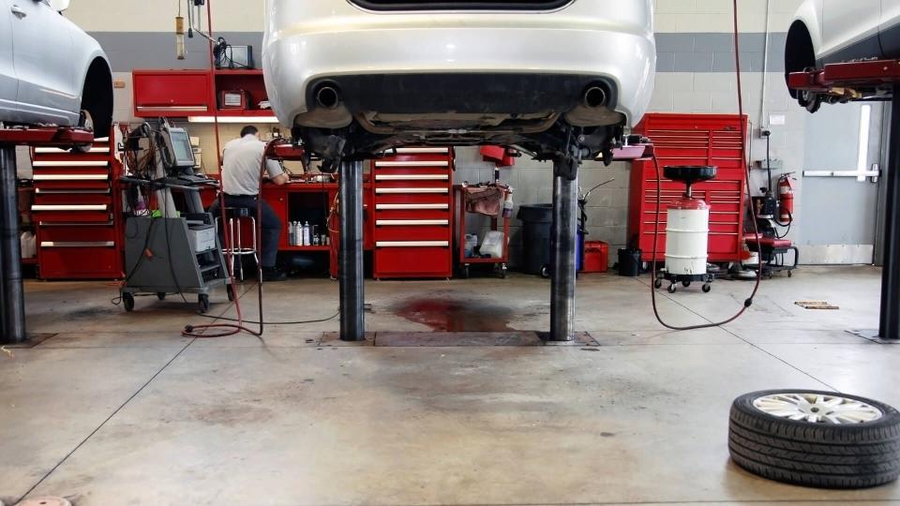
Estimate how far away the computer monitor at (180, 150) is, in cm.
499.2
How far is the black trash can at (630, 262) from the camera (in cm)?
713.7
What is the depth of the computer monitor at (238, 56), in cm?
727.0
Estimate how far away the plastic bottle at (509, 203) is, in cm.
702.7
